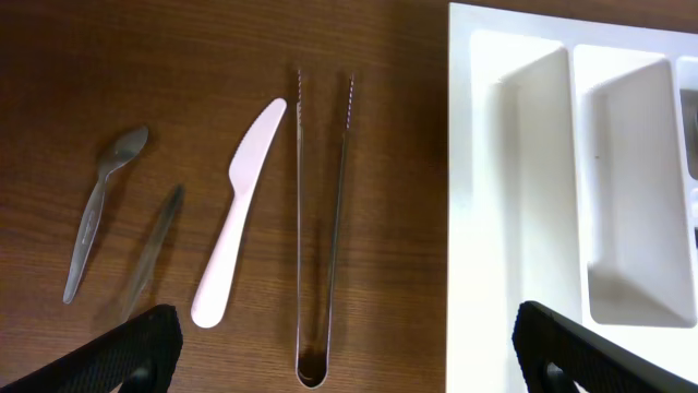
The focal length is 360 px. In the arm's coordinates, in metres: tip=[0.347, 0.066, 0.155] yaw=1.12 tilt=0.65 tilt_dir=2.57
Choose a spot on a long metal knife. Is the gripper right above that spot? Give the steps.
Long metal knife: pixel (142, 276)
Spot straight below the gripper: (326, 286)
Offset right in the picture ≈ -0.127 m
Offset up in the picture ≈ 0.005 m
Picture right, in the arm's axes = (cos(yaw), sin(yaw)) = (cos(1.12), sin(1.12)) = (0.436, 0.900)
Picture up, in the arm's axes = (-sin(yaw), cos(yaw)) = (-0.900, 0.436)
Move = offset right · picture right + offset up · picture up = -0.127 · (0.436, 0.900) + 0.005 · (-0.900, 0.436) = (-0.060, -0.112) m
Goal = tip + move = (0.347, 0.066) + (-0.060, -0.112) = (0.287, -0.046) m
Distance to move = √((-0.060)² + (-0.112)²) = 0.127 m
Lined up (within 0.02 m)? 0.127 ≥ 0.02, so no
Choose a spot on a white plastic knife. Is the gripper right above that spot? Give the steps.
White plastic knife: pixel (209, 305)
Spot straight below the gripper: (326, 286)
Offset right in the picture ≈ -0.079 m
Offset up in the picture ≈ -0.013 m
Picture right, in the arm's axes = (cos(yaw), sin(yaw)) = (cos(1.12), sin(1.12)) = (0.436, 0.900)
Picture up, in the arm's axes = (-sin(yaw), cos(yaw)) = (-0.900, 0.436)
Move = offset right · picture right + offset up · picture up = -0.079 · (0.436, 0.900) + (-0.013) · (-0.900, 0.436) = (-0.023, -0.077) m
Goal = tip + move = (0.347, 0.066) + (-0.023, -0.077) = (0.324, -0.011) m
Distance to move = √((-0.023)² + (-0.077)²) = 0.080 m
Lined up (within 0.02 m)? 0.080 ≥ 0.02, so no
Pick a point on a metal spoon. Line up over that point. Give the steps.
Metal spoon: pixel (127, 146)
Spot straight below the gripper: (326, 286)
Offset right in the picture ≈ -0.147 m
Offset up in the picture ≈ 0.098 m
Picture right, in the arm's axes = (cos(yaw), sin(yaw)) = (cos(1.12), sin(1.12)) = (0.436, 0.900)
Picture up, in the arm's axes = (-sin(yaw), cos(yaw)) = (-0.900, 0.436)
Move = offset right · picture right + offset up · picture up = -0.147 · (0.436, 0.900) + 0.098 · (-0.900, 0.436) = (-0.152, -0.090) m
Goal = tip + move = (0.347, 0.066) + (-0.152, -0.090) = (0.195, -0.024) m
Distance to move = √((-0.152)² + (-0.090)²) = 0.177 m
Lined up before moving (within 0.02 m)? 0.177 ≥ 0.02, so no
